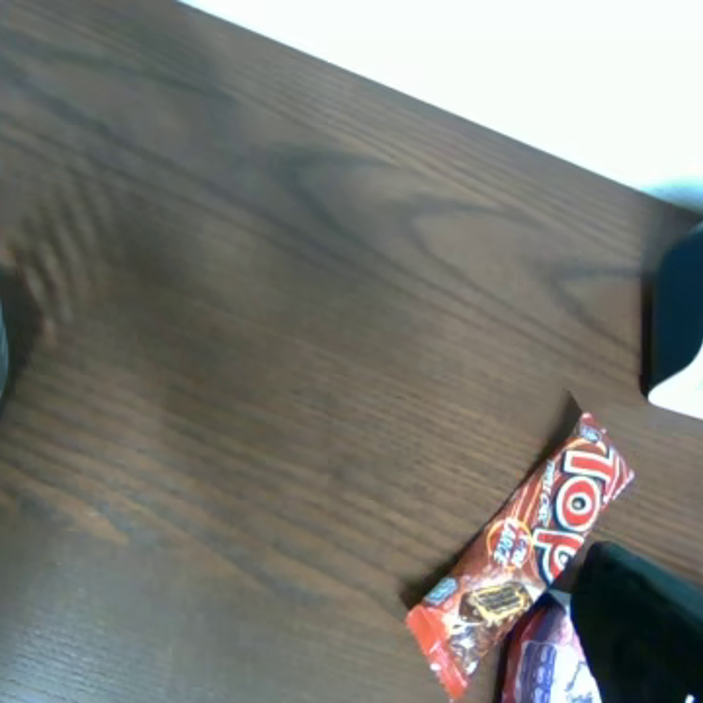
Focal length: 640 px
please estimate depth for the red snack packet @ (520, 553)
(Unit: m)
around 0.347 m
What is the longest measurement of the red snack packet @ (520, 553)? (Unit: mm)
around 159 mm
